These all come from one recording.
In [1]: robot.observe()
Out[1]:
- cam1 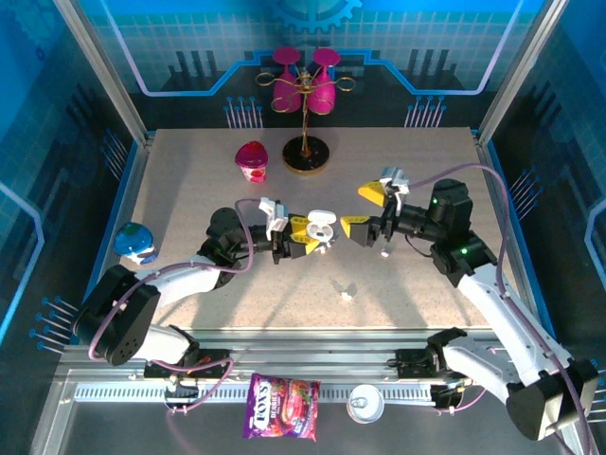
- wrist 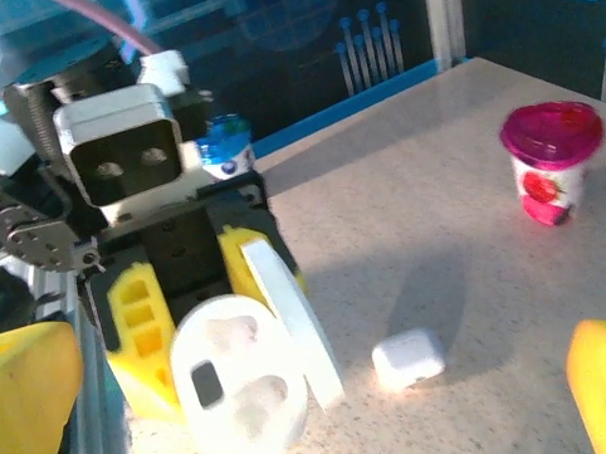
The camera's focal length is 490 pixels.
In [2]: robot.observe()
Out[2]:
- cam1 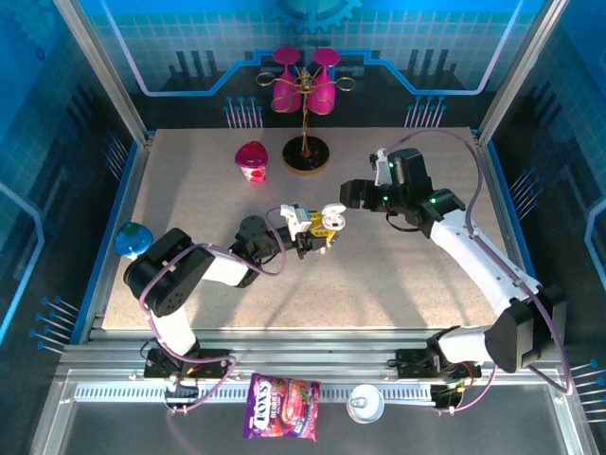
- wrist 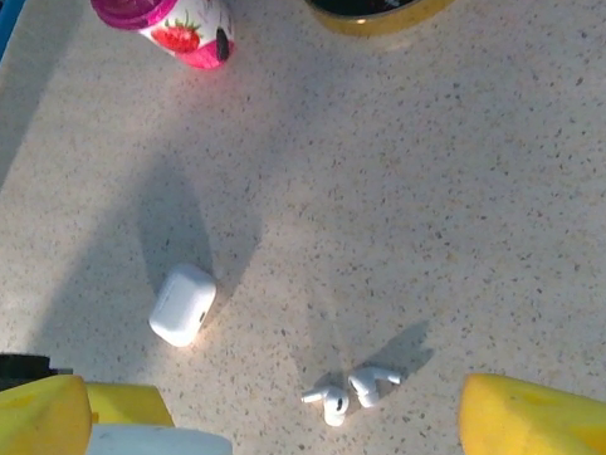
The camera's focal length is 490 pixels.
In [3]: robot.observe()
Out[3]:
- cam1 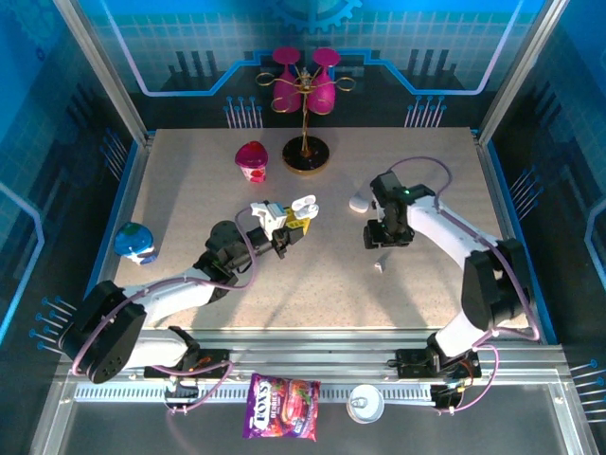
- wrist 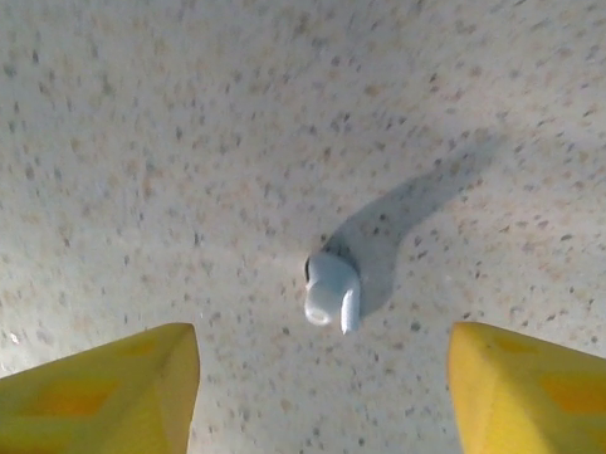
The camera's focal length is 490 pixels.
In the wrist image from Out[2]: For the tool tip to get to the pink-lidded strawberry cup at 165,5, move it 0.077 m to the left, 0.052 m up and 0.326 m forward.
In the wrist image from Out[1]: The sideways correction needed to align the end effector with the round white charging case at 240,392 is 0.026 m to the left.
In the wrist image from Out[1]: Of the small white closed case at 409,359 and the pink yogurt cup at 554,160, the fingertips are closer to the small white closed case.
